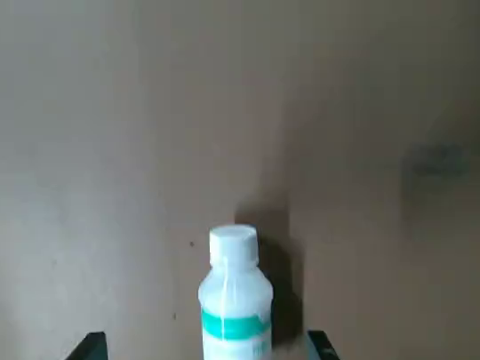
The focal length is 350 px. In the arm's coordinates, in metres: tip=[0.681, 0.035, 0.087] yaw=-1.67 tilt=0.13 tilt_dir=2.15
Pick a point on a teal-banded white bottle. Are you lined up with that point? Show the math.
Teal-banded white bottle: at (234, 292)
Spot straight below the gripper: (221, 296)
Error right in the picture ≈ 0.008 m
Error up in the picture ≈ 0.002 m
Picture right, in the arm's axes = (cos(yaw), sin(yaw)) = (cos(-1.67), sin(-1.67)) = (-0.099, -0.995)
Picture up, in the arm's axes = (-sin(yaw), cos(yaw)) = (0.995, -0.099)
Move = error right * picture right + error up * picture up = 0.008 * (-0.099, -0.995) + 0.002 * (0.995, -0.099) = (0.001, -0.008) m
Target = tip + move = (0.681, 0.035) + (0.001, -0.008) = (0.682, 0.027) m
Distance to move = sqrt(0.001^2 + (-0.008)^2) = 0.008 m
Lined up (within 0.02 m)? 0.008 < 0.02, so yes
